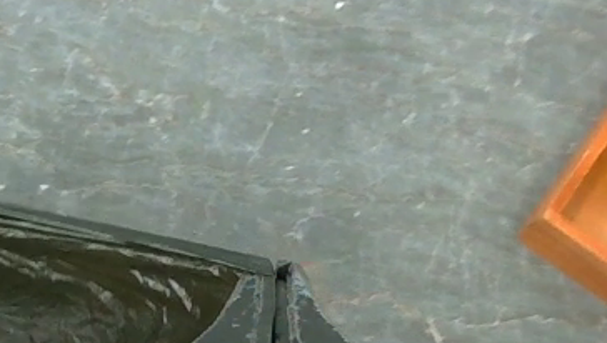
i need the depth for pixel <556, 157>
Use a full sentence. The scene depth at pixel <556, 157> is 46.1 cm.
what depth is pixel <372, 330> at
Use a full sentence. The scene depth at pixel <372, 330> is 41.5 cm.
Find the depth of pixel <559, 25>. Use a full sentence. The depth of pixel <559, 25> is 49.7 cm.
What's the depth to pixel <45, 119>? Use a full sentence. As far as I can tell, pixel <45, 119> is 45.2 cm from the camera.
the depth at pixel <195, 94>? Use a full sentence. The estimated depth of pixel <195, 94> from the camera is 46.4 cm.
Depth of pixel <40, 107> from the viewer? Use a full sentence. Seen from the camera, pixel <40, 107> lies at a depth of 45.5 cm.
What's the depth to pixel <542, 332>? Use a full sentence. The depth of pixel <542, 332> is 42.0 cm.
